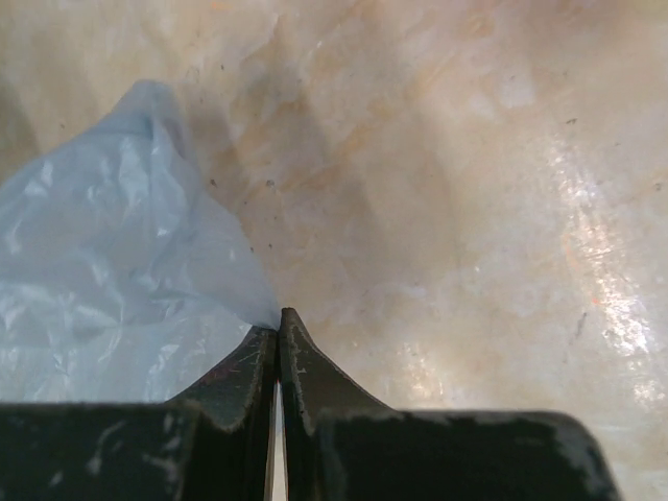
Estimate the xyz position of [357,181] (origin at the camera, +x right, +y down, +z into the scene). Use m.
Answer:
(0.009, -0.029, 0.194)

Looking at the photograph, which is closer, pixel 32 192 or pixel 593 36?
pixel 593 36

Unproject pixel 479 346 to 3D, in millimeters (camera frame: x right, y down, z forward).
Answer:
(59, 39, 190)

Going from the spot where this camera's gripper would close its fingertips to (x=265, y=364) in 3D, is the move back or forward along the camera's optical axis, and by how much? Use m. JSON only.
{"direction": "back", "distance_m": 0.052}

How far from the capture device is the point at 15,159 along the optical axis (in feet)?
0.799

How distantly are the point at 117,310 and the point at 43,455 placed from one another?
0.210m

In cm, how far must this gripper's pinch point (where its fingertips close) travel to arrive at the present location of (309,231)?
6.3

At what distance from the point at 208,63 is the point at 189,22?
0.021 meters

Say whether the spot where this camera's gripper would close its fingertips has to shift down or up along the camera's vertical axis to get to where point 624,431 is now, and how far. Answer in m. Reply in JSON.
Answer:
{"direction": "down", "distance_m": 0.047}

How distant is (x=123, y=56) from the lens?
0.710 ft

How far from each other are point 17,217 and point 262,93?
0.135m

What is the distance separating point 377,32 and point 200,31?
83 millimetres

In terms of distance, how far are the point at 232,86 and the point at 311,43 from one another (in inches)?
1.61

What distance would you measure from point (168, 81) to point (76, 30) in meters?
0.063

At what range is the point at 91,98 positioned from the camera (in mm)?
225

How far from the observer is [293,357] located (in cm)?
9.9

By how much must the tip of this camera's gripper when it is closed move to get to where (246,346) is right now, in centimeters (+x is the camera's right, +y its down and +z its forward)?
(-0.3, 0.1, -4.2)

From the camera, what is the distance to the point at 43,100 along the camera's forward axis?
0.764 feet

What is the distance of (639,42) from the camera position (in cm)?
16.3

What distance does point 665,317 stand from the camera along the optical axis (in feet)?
0.564

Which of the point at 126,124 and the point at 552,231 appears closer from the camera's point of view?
the point at 552,231

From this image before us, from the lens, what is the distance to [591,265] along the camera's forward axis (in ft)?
0.576

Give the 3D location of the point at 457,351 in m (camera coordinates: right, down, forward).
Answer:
(0.051, 0.042, 0.193)

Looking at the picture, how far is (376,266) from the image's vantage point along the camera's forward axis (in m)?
0.197

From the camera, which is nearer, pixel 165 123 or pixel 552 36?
pixel 552 36
